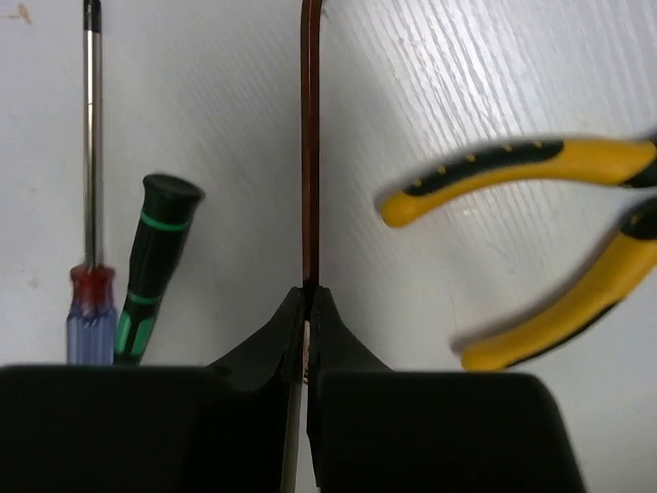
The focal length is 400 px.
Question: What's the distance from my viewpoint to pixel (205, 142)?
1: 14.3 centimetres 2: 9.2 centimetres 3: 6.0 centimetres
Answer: 1

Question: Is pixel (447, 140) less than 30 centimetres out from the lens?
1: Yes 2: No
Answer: 1

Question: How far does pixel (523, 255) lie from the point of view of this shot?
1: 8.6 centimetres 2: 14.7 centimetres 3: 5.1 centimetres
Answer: 2

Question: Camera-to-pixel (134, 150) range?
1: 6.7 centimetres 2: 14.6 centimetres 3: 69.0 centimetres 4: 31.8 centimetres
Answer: 2

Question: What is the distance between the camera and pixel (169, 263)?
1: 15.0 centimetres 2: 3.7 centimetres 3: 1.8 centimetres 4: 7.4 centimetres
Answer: 1

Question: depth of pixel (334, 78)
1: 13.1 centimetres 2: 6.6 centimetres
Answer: 1

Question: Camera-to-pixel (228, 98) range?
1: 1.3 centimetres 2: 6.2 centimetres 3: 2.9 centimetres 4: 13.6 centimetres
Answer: 4

